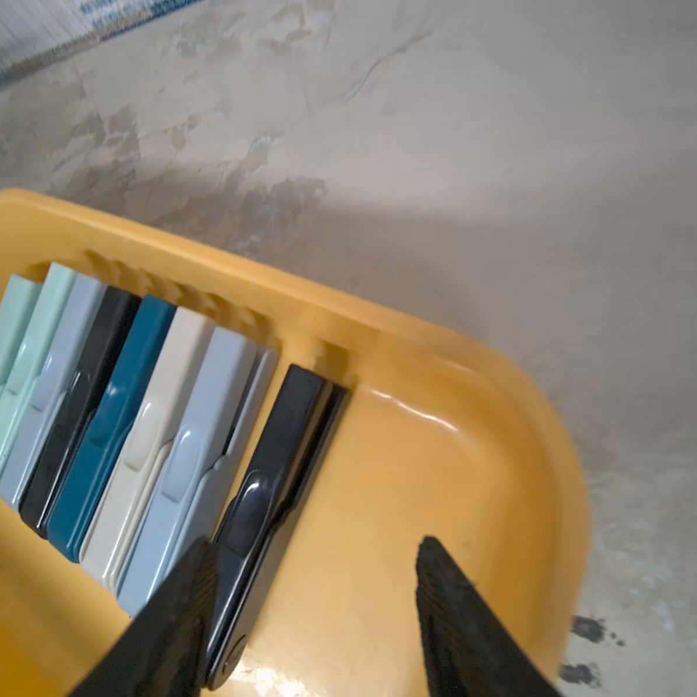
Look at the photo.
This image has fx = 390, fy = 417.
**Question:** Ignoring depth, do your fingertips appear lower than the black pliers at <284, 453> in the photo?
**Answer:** yes

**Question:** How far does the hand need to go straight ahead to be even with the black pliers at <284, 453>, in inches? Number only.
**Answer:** 3.0

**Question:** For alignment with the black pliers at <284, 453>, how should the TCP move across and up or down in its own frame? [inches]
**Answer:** 0.6 to the left, 1.3 down

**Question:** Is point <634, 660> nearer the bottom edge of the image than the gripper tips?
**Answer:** yes

